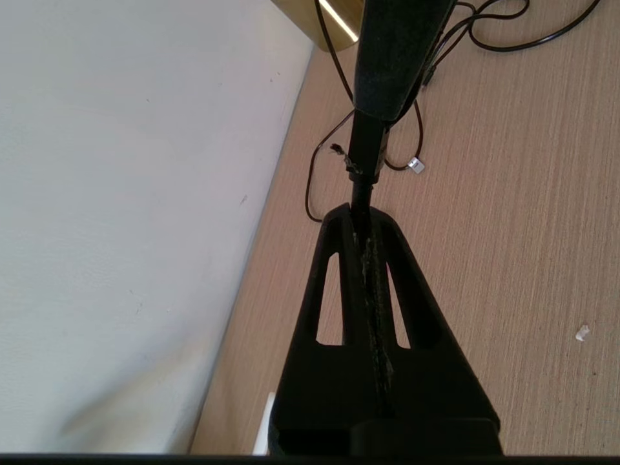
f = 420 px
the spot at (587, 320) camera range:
27.8cm
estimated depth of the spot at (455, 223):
36.8cm
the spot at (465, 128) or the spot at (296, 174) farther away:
the spot at (296, 174)
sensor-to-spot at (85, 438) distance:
41.0cm
